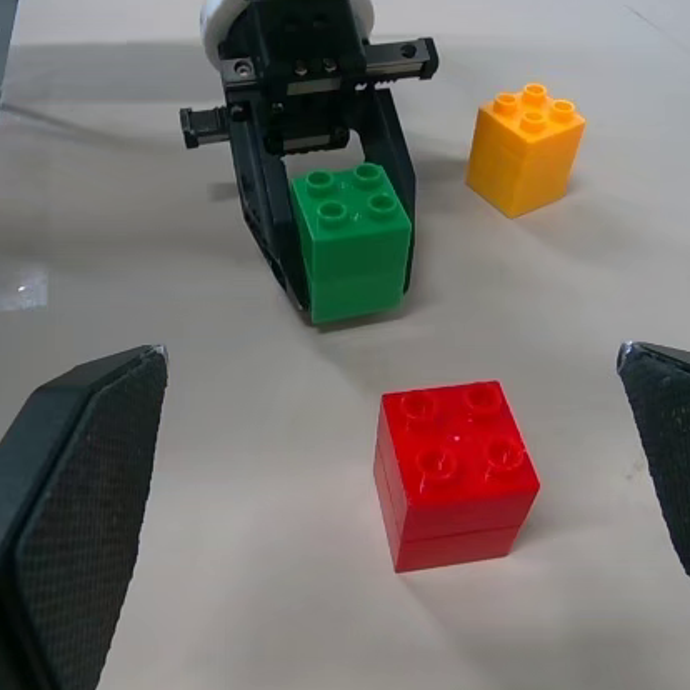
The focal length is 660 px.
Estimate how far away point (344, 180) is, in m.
0.204
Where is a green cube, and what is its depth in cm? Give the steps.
Position in the image: (352, 219)
Opposite edges: (345, 172), (367, 313)
Size in pixels = √((367 - 345)² + (313 - 172)²) = 143 px
True size ≈ 4.6 cm
Depth = focal length · true size / size in pixels = 660 · 4.6 / 143 = 21.2 cm
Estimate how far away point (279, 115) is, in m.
0.226
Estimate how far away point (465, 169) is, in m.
0.291
